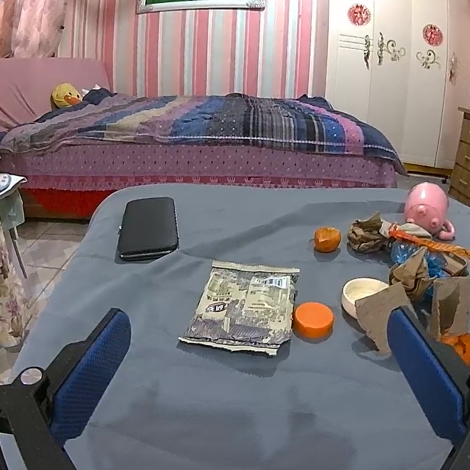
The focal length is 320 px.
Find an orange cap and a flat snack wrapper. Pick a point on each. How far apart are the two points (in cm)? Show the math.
Orange cap: pixel (312, 320), depth ≈ 28.4 cm
Flat snack wrapper: pixel (244, 309), depth ≈ 28.8 cm
Difference across the image ≈ 6.5 cm
Depth difference = 28.8 − 28.4 = 0.4 cm
Total distance = √(difference across the image² + depth difference²) = √(6.5² + 0.4²) = 6.5 cm
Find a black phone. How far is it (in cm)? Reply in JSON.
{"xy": [148, 235], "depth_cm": 40.7}
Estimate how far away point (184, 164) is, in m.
1.330
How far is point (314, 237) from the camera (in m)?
0.420
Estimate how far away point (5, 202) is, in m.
0.770
